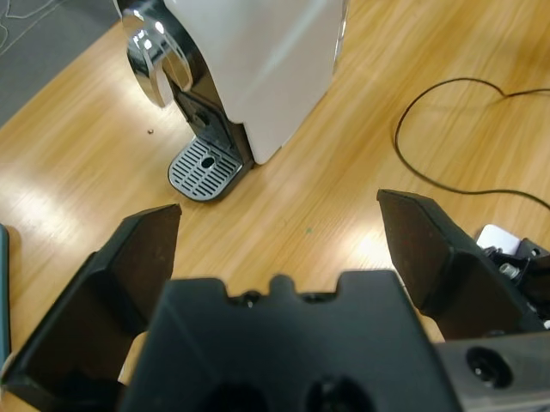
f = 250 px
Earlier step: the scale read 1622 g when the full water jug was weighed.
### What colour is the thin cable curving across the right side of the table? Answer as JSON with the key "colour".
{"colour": "black"}

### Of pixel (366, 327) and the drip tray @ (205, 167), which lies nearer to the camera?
pixel (366, 327)

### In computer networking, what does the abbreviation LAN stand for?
Local area network

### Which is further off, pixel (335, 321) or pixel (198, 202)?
pixel (198, 202)

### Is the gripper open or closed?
The gripper is open.

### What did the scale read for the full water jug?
The scale read 1622 g.

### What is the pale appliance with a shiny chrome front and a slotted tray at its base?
It is a coffee machine.

